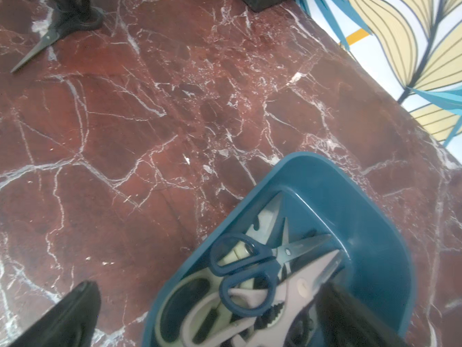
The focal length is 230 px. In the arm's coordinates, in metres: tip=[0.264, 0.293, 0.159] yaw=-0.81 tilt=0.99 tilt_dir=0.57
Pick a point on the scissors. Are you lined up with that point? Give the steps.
Scissors: at (296, 290)
Spot straight below the gripper: (175, 294)
Error right in the picture: about 0.124 m
Error up in the picture: about 0.004 m
Picture right, in the arm's axes = (cos(yaw), sin(yaw)) = (cos(-0.81), sin(-0.81)) = (0.689, -0.724)
Picture up, in the arm's axes = (-sin(yaw), cos(yaw)) = (0.724, 0.689)
Move = error right * picture right + error up * picture up = 0.124 * (0.689, -0.724) + 0.004 * (0.724, 0.689) = (0.088, -0.087) m
Target = tip + move = (0.264, 0.293) + (0.088, -0.087) = (0.352, 0.206) m
Distance to move = sqrt(0.088^2 + (-0.087)^2) = 0.124 m
Lined up (within 0.02 m)? 0.124 >= 0.02, so no
